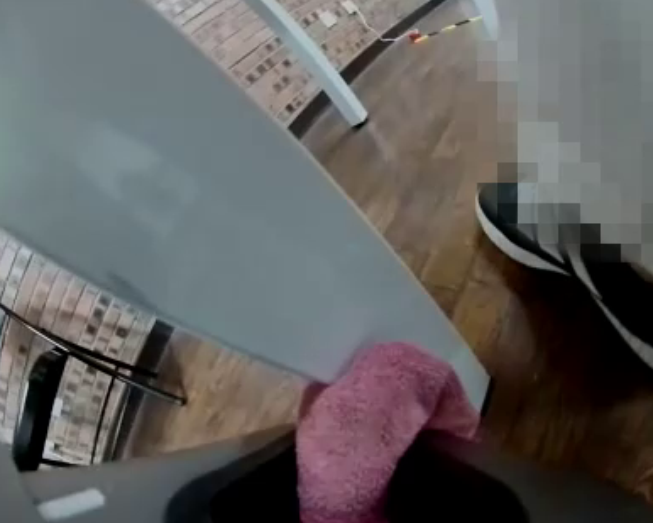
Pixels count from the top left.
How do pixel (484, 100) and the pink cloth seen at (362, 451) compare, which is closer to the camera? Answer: the pink cloth seen at (362, 451)
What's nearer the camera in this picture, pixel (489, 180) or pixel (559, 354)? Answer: pixel (559, 354)
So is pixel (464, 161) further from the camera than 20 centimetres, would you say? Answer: yep
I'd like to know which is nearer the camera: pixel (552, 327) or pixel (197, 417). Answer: pixel (552, 327)
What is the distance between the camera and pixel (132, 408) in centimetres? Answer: approximately 90.2 centimetres
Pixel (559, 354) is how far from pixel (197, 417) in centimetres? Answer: approximately 72.3 centimetres
